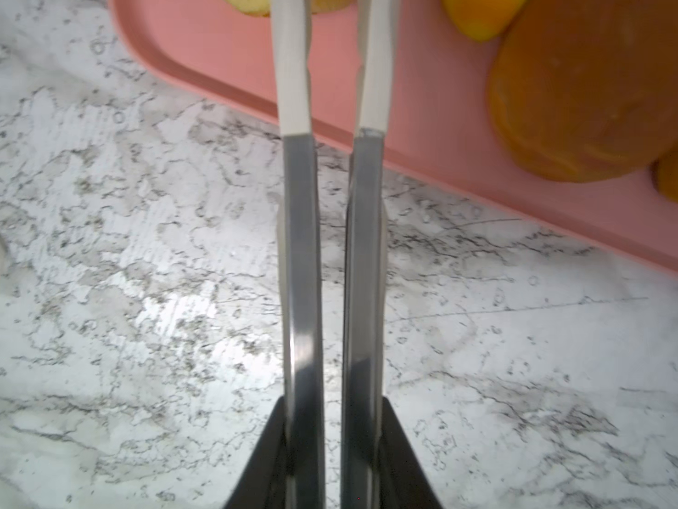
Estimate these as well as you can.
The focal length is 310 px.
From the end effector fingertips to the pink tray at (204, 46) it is 163 mm.
